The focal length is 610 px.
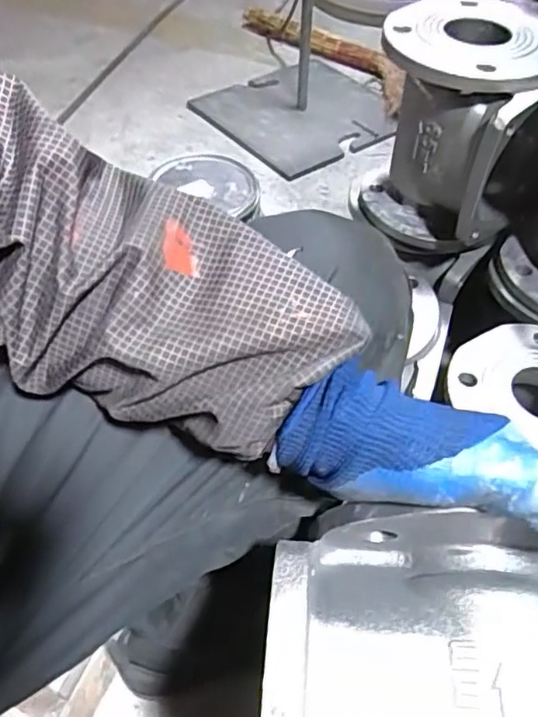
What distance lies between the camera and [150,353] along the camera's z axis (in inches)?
10.23

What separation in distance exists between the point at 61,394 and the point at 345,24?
4.801 ft

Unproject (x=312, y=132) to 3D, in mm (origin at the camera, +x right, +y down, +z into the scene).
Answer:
(84, -432, 1189)

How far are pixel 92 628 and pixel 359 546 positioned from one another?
15.3 cm

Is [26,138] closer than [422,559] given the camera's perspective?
Yes

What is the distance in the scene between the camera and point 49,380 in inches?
11.45

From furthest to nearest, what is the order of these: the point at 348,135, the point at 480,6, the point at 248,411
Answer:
the point at 348,135, the point at 480,6, the point at 248,411

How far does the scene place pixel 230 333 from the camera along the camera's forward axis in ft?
0.857

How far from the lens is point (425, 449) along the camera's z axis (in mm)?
252

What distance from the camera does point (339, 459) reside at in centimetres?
26.4

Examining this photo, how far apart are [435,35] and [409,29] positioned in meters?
0.027

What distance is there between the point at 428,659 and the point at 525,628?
45mm

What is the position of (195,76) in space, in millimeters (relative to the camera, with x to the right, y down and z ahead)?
(-158, -604, 1342)

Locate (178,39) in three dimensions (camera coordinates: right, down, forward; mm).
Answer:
(-211, -742, 1460)

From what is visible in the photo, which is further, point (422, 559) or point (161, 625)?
point (161, 625)

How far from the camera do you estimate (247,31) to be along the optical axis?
1440mm

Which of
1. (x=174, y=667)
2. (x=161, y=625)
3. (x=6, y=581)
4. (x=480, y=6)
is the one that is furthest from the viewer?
(x=480, y=6)

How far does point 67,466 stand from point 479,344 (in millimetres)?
432

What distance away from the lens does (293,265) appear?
27.3cm

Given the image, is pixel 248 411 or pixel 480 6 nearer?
pixel 248 411

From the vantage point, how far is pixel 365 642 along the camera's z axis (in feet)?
0.903

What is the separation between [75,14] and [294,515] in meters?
1.645

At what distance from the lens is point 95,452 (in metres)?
0.313
